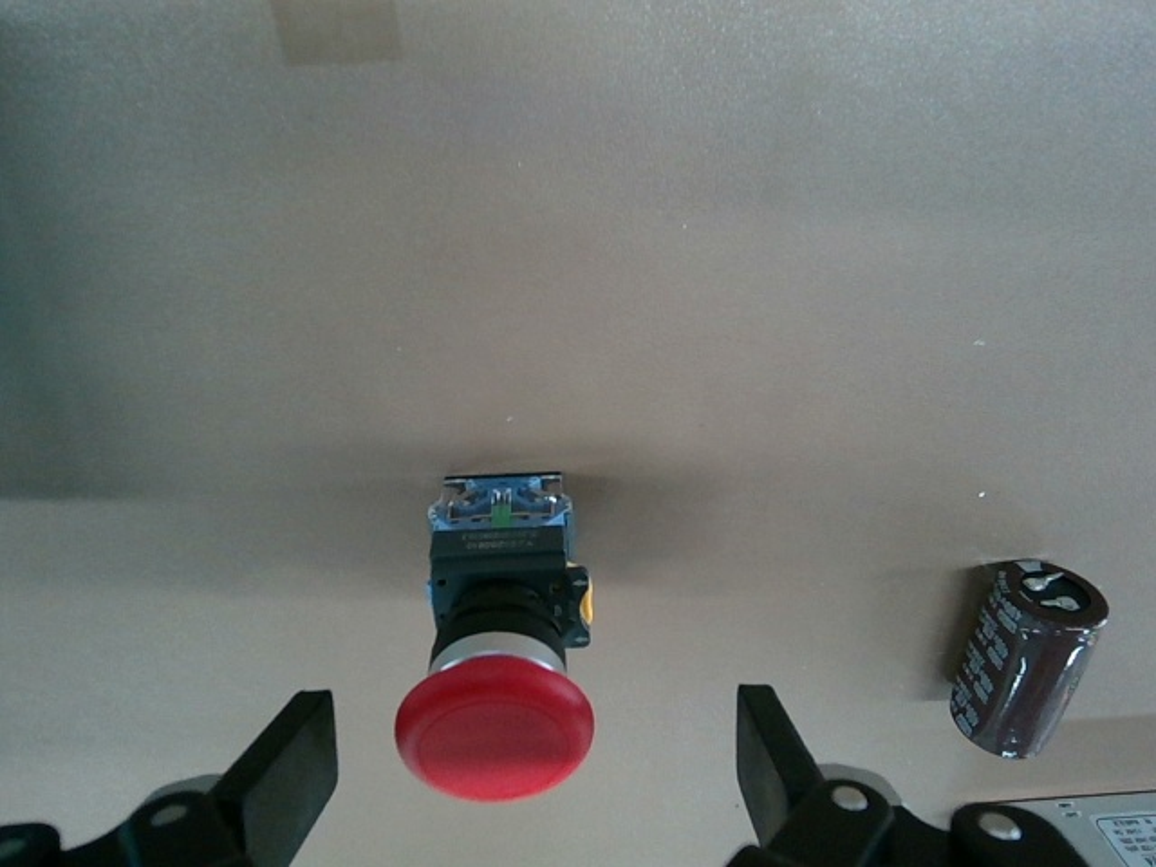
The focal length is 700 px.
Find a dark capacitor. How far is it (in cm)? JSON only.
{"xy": [1026, 660], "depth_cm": 20.8}
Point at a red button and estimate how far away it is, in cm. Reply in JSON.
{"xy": [497, 721], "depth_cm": 12.8}
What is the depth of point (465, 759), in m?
0.13
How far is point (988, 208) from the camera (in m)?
0.17
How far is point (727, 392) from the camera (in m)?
0.18
